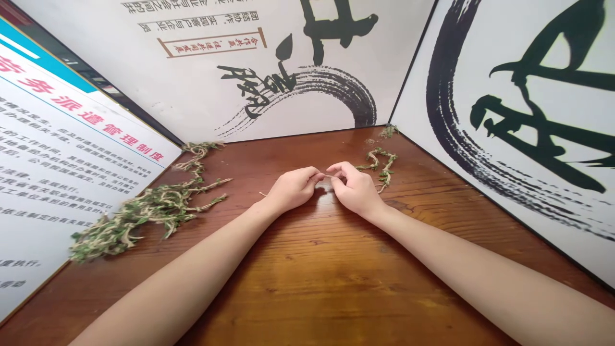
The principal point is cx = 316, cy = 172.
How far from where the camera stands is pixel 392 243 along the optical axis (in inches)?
9.53

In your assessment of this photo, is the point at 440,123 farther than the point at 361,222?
Yes

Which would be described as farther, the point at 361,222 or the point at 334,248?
the point at 361,222

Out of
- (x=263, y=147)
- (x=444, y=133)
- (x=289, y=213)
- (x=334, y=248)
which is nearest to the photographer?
(x=334, y=248)

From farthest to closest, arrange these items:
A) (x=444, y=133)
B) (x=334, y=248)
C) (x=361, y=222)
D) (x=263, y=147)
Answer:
1. (x=263, y=147)
2. (x=444, y=133)
3. (x=361, y=222)
4. (x=334, y=248)

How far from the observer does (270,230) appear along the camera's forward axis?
0.909 ft

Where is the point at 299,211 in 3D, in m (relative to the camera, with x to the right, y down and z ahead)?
(-0.033, 0.103, 0.301)

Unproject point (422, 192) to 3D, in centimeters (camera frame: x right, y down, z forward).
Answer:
(22.0, 5.5, 31.2)

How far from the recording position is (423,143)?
414 mm

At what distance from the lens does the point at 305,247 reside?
9.72 inches

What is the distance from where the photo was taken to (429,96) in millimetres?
352

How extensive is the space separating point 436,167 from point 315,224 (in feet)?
1.10

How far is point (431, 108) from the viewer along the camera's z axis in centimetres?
35.4

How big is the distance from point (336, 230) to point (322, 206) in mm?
63

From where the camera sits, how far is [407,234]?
0.690 feet

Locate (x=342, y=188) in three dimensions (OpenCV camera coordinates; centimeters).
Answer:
(4.4, 3.6, 25.0)

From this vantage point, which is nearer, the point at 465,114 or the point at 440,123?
the point at 465,114

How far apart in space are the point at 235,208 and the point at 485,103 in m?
0.53

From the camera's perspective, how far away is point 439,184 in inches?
12.83

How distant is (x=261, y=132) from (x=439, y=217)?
0.54m

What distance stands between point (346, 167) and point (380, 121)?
0.38m

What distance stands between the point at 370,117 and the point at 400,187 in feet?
1.09

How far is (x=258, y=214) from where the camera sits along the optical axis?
0.802 feet
